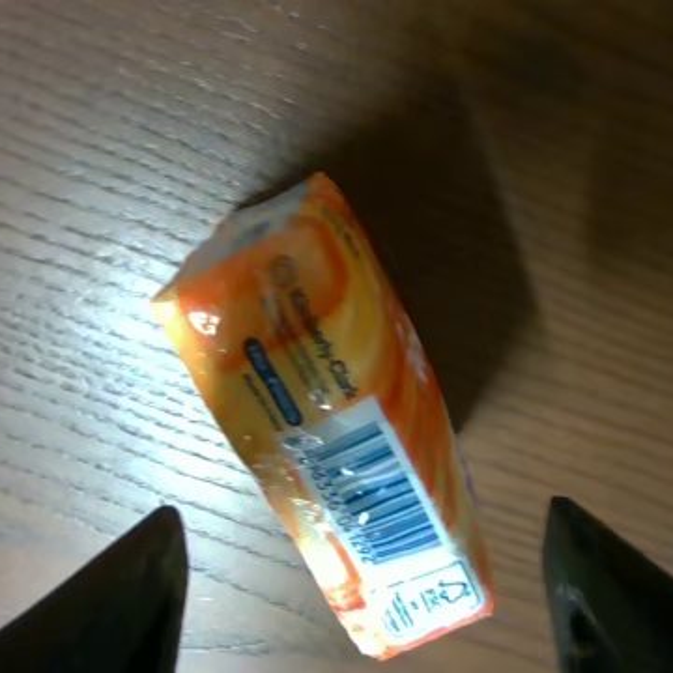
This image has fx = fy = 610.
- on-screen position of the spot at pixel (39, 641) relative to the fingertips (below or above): Below.
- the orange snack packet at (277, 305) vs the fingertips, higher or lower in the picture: Higher.
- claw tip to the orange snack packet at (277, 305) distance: 43 millimeters.
